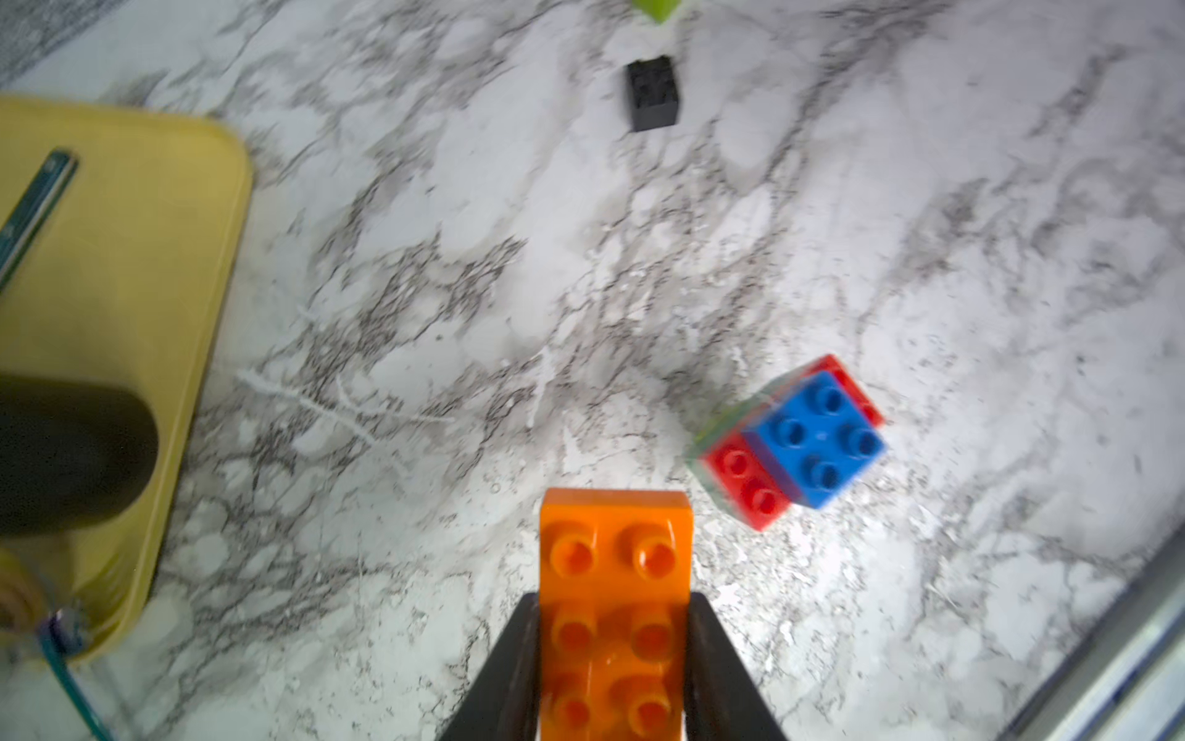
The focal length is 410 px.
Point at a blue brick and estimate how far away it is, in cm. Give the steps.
Location: (812, 441)
Edge pixels: (772, 476), (856, 408)
Span in the image = sqrt((856 - 772)^2 + (476 - 408)^2) = 108 px
True span: about 3.3 cm
Depth = focal length * true span / span in the image = 410 * 3.3 / 108 = 12.5 cm
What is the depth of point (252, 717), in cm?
22.0
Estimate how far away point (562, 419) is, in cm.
24.3
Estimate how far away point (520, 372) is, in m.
0.246
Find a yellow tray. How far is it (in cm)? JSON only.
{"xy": [113, 291], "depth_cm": 24.1}
